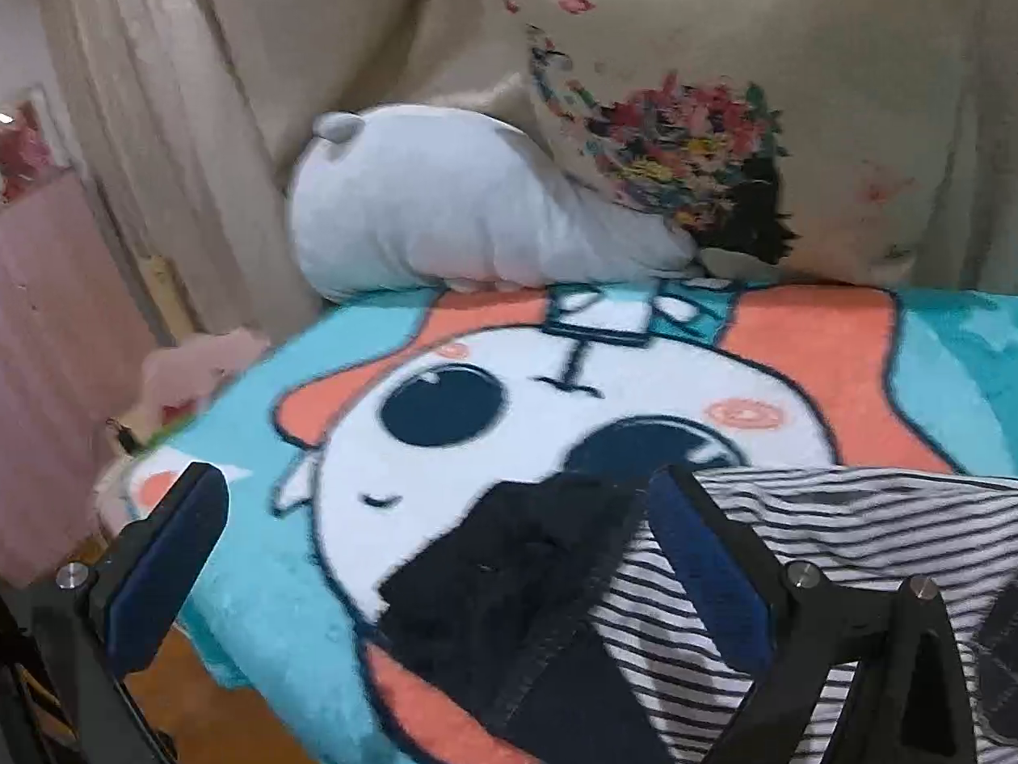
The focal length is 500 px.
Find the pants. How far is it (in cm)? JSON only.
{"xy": [837, 553], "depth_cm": 13.5}
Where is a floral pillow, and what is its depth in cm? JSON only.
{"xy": [725, 100], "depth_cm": 24.1}
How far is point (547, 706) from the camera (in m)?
0.126
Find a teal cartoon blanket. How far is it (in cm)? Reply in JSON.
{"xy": [611, 415], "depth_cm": 28.6}
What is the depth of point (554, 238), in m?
0.406
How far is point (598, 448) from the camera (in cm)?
26.6
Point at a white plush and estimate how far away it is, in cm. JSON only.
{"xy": [457, 214], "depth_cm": 42.7}
